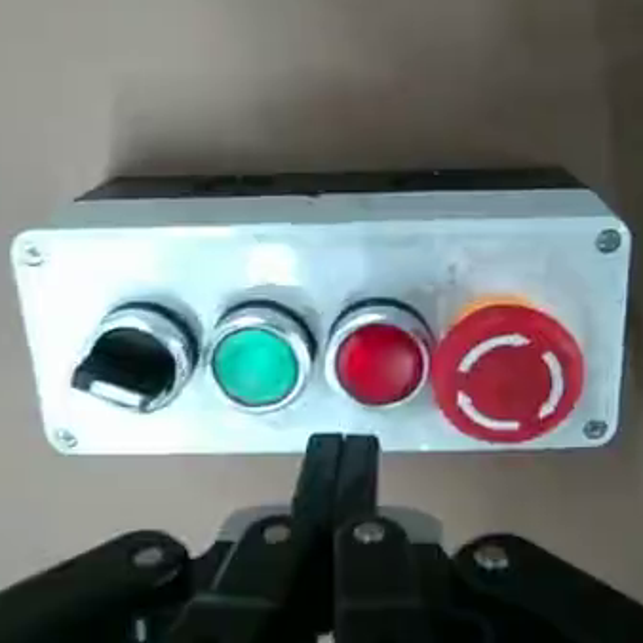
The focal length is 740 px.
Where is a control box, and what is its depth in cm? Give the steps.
Pixel: (309, 320)
Edges: (23, 320), (626, 307)
Size in the image = √((626 − 23)² + (320 − 307)²) = 603 px
True size ≈ 16.9 cm
Depth = focal length × true size ÷ size in the image = 740 × 16.9 ÷ 603 = 20.7 cm
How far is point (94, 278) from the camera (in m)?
0.204
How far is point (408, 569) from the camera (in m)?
0.100
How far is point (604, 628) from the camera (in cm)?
8.7
